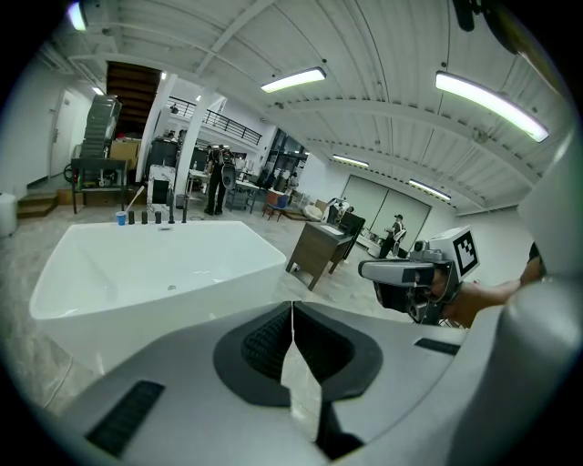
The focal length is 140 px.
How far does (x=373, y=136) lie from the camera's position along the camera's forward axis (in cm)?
238.6

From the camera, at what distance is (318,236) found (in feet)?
5.12

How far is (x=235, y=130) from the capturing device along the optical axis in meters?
4.55

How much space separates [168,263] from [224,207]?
3.00 m

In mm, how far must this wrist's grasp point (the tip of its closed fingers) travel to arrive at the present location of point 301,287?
1673

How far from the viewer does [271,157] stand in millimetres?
4766

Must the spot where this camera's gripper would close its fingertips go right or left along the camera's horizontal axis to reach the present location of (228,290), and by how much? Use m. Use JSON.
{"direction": "left", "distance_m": 0.337}

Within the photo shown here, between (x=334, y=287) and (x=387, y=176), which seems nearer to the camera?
(x=334, y=287)

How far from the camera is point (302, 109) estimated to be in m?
2.22

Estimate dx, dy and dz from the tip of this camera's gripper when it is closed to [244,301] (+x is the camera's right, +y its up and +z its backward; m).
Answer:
(-0.312, -0.397, -0.733)

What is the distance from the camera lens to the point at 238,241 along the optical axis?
105.5cm

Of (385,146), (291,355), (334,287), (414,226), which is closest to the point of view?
(291,355)

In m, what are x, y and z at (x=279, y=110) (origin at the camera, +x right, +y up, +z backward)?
(-0.268, 3.015, -2.678)

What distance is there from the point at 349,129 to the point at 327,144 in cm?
127.7

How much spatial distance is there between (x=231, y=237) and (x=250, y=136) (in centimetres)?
533.7

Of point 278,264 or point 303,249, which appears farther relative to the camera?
point 303,249

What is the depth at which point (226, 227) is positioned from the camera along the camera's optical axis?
1147 millimetres

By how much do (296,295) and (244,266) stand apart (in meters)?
0.88

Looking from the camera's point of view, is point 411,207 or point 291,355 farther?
point 411,207

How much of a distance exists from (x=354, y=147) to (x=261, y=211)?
131.94 inches

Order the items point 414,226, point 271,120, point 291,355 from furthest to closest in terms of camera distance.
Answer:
point 414,226 → point 271,120 → point 291,355

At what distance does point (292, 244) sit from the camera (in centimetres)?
281.9

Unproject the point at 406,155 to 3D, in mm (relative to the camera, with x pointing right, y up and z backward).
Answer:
(2657, 1815, -2333)

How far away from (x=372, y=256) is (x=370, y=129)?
3.57 metres

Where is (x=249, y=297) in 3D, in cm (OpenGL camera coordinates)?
(-27.5, -42.1, -85.7)

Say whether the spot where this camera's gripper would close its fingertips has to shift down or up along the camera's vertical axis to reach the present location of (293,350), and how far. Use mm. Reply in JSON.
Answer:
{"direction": "down", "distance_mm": 843}

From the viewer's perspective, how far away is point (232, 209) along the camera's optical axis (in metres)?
3.45
